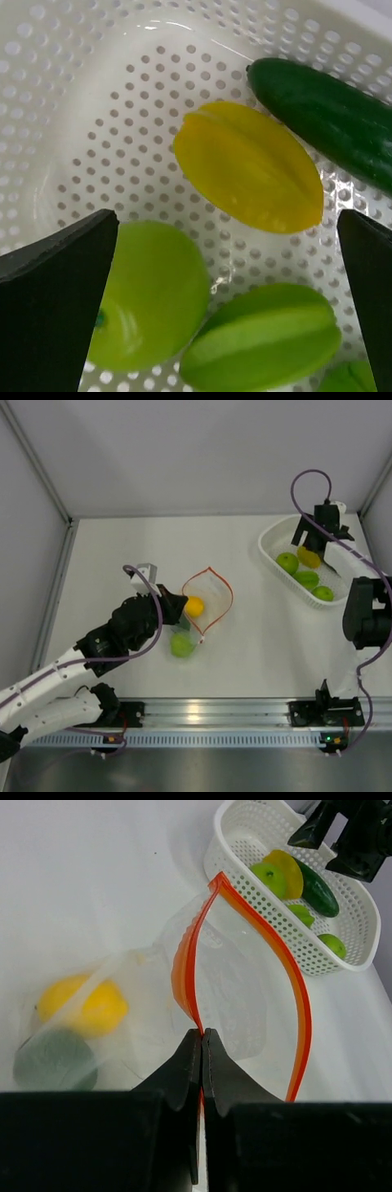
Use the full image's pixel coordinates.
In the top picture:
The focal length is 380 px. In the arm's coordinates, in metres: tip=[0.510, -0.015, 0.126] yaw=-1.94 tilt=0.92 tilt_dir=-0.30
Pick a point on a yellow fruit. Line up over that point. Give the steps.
Yellow fruit: at (246, 168)
Where the gripper would land: (236, 207)
Offset right in the image ≈ 0.005 m
Offset up in the image ≈ 0.021 m
Image right, in the arm's axes = (cos(yaw), sin(yaw)) = (cos(-1.94), sin(-1.94)) = (-0.361, -0.933)
Image up, in the arm's axes = (-sin(yaw), cos(yaw)) = (0.933, -0.361)
Move = offset right × image right + offset up × image up = 0.005 × (-0.361, -0.933) + 0.021 × (0.933, -0.361) = (0.018, -0.012) m
Goal = tip + move = (0.510, -0.015) + (0.018, -0.012) = (0.528, -0.027) m
Distance to move = √(0.018² + (-0.012)²) = 0.022 m
Already lined up (within 0.02 m)? 0.022 ≥ 0.02, so no
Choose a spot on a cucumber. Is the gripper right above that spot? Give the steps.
Cucumber: at (380, 143)
Where the gripper would land: (236, 207)
Offset right in the image ≈ 0.077 m
Offset up in the image ≈ 0.035 m
Image right, in the arm's axes = (cos(yaw), sin(yaw)) = (cos(-1.94), sin(-1.94)) = (-0.361, -0.933)
Image up, in the arm's axes = (-sin(yaw), cos(yaw)) = (0.933, -0.361)
Move = offset right × image right + offset up × image up = 0.077 × (-0.361, -0.933) + 0.035 × (0.933, -0.361) = (0.005, -0.084) m
Goal = tip + move = (0.510, -0.015) + (0.005, -0.084) = (0.515, -0.099) m
Distance to move = √(0.005² + (-0.084)²) = 0.084 m
Lined up (within 0.02 m)? 0.084 ≥ 0.02, so no
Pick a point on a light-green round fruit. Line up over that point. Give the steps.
Light-green round fruit: at (145, 296)
Where the gripper would land: (236, 207)
Offset right in the image ≈ -0.043 m
Offset up in the image ≈ -0.042 m
Image right, in the arm's axes = (cos(yaw), sin(yaw)) = (cos(-1.94), sin(-1.94)) = (-0.361, -0.933)
Image up, in the arm's axes = (-sin(yaw), cos(yaw)) = (0.933, -0.361)
Move = offset right × image right + offset up × image up = -0.043 × (-0.361, -0.933) + (-0.042) × (0.933, -0.361) = (-0.024, 0.055) m
Goal = tip + move = (0.510, -0.015) + (-0.024, 0.055) = (0.486, 0.040) m
Distance to move = √((-0.024)² + 0.055²) = 0.060 m
Already lined up (within 0.02 m)? 0.060 ≥ 0.02, so no
